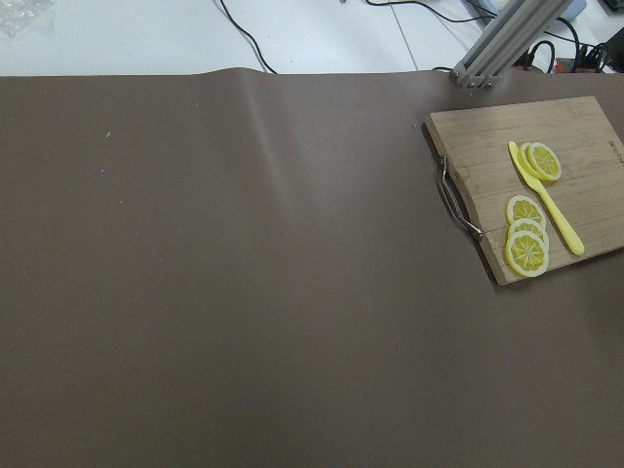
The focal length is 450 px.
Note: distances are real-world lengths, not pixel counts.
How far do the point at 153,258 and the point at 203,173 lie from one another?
10.9cm

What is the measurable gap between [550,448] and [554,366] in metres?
0.09

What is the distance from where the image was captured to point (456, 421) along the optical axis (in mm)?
463

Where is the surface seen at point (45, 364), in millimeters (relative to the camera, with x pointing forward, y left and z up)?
(375, 222, -106)

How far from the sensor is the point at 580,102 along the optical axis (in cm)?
70.7

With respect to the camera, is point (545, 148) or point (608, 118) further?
point (608, 118)

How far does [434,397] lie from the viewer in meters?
0.47

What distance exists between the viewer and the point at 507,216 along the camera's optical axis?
56.5 centimetres

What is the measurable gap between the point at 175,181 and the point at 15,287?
0.17 metres

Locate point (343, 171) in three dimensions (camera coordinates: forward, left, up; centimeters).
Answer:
(54.1, -3.7, 7.8)

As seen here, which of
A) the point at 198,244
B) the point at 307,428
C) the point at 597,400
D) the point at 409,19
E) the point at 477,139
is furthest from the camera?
the point at 409,19

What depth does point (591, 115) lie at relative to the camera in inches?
27.63

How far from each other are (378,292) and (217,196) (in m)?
0.20

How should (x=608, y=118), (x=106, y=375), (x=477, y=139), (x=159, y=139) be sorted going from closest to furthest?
1. (x=106, y=375)
2. (x=159, y=139)
3. (x=477, y=139)
4. (x=608, y=118)

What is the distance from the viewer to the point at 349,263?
19.53 inches

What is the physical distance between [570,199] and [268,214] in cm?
41.8

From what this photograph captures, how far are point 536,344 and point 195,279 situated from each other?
394 millimetres

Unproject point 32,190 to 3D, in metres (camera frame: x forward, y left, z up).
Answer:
(0.427, 0.264, 0.044)

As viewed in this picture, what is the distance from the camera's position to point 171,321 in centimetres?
41.8

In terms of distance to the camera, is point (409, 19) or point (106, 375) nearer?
point (106, 375)

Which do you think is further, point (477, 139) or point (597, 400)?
point (477, 139)

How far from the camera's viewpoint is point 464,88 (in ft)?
2.16

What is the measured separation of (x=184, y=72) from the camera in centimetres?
65.3
